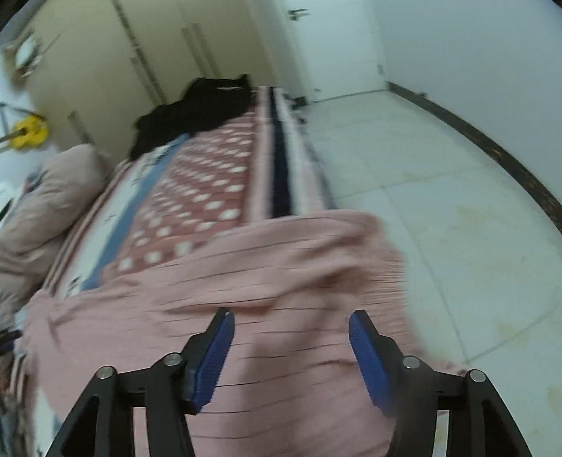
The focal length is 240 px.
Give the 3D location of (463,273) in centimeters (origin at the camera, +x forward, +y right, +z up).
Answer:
(62.7, 60.3, -13.4)

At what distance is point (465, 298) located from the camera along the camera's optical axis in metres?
0.57

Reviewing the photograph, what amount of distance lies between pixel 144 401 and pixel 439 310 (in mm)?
759

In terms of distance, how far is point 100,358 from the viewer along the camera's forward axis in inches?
8.33

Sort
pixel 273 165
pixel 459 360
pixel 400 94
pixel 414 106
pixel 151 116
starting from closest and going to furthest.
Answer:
1. pixel 273 165
2. pixel 459 360
3. pixel 151 116
4. pixel 414 106
5. pixel 400 94

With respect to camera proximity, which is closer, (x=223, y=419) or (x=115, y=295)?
(x=223, y=419)

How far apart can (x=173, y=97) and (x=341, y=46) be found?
1.59 metres

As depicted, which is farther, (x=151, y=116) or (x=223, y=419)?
(x=151, y=116)

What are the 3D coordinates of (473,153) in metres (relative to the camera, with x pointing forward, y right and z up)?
(1.018, 1.082, 0.460)

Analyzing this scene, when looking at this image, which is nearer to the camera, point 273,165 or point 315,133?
point 273,165

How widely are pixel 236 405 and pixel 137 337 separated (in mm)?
150

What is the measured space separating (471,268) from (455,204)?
32.9cm

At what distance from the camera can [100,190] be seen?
31.70 inches

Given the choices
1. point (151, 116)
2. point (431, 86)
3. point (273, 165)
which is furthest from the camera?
point (431, 86)

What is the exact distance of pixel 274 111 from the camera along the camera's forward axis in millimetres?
605

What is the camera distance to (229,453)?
0.368 ft

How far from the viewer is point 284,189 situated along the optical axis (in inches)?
12.92

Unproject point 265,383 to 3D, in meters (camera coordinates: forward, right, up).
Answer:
(0.145, -0.012, -0.108)

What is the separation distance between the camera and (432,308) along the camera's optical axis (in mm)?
595

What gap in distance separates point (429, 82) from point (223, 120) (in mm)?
1657

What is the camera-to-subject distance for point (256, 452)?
0.360 feet

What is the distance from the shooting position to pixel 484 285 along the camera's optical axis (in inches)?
22.25

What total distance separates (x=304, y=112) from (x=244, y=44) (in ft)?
2.93
